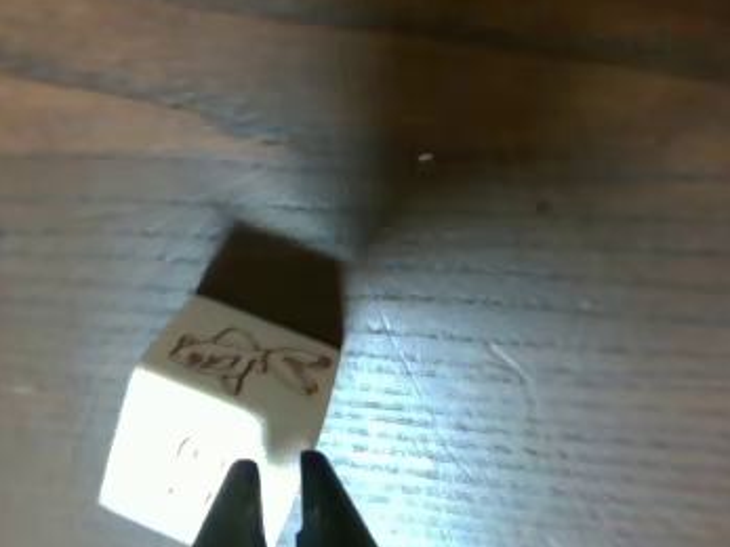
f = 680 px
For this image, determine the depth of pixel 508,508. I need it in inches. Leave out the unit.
5.4

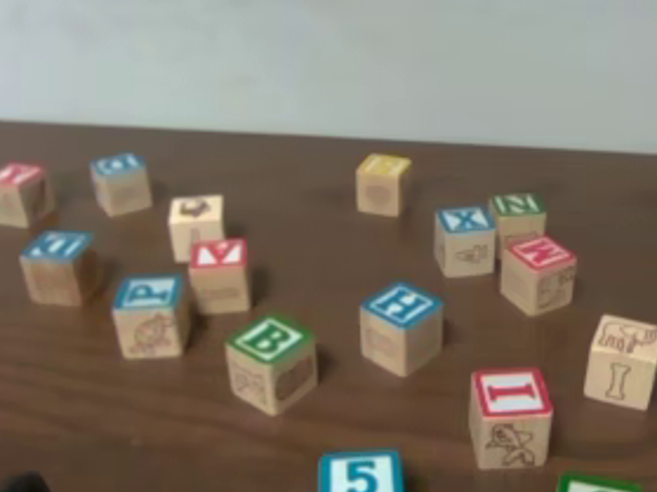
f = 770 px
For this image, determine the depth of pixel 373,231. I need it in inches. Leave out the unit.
19.5

